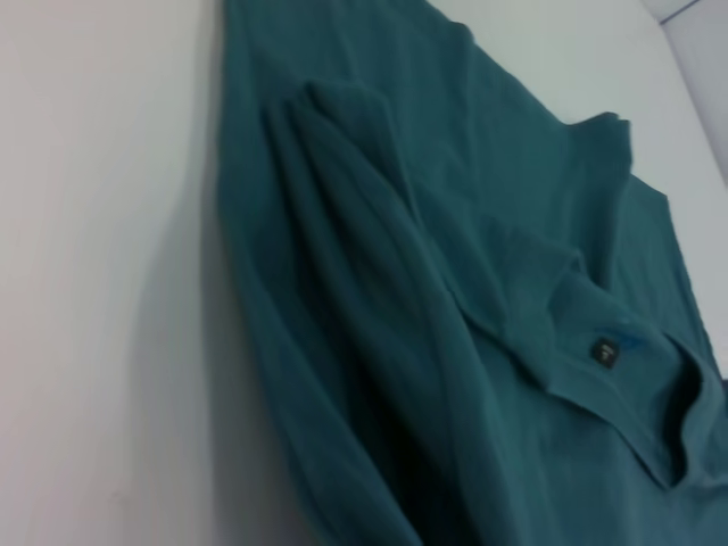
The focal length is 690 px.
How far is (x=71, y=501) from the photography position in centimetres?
16.6

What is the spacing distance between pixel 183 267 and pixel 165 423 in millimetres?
51

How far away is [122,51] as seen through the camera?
9.38 inches

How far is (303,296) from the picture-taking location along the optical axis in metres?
0.244

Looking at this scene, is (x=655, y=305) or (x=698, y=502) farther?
(x=655, y=305)

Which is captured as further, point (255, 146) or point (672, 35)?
point (672, 35)

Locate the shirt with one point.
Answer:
(455,340)

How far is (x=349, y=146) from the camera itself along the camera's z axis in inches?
10.73

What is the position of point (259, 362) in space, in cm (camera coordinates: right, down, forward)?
(-3.0, 2.6, 21.5)

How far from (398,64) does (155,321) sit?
0.228m

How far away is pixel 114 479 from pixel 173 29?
0.168 metres

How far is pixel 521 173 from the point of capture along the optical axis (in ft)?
1.419

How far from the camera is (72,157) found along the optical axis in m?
0.206

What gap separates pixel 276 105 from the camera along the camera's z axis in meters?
0.279

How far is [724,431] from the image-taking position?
1.568 ft

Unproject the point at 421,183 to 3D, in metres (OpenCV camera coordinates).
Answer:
(0.030, -0.044, 0.319)

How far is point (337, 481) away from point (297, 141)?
0.134 m

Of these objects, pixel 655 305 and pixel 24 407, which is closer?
pixel 24 407
